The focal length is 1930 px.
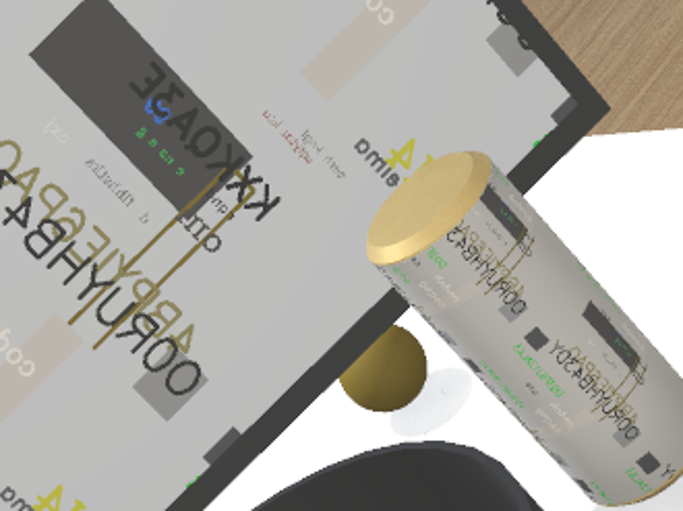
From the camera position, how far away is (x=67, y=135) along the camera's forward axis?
2.285 ft

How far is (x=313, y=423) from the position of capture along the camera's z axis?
91.6cm

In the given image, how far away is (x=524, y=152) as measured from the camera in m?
0.754

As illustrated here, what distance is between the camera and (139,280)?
71.6cm

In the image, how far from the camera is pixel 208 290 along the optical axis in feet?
2.379

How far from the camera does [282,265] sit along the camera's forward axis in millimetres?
732

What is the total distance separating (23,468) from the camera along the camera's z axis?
2.352 feet

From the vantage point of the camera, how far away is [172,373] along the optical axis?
28.64 inches
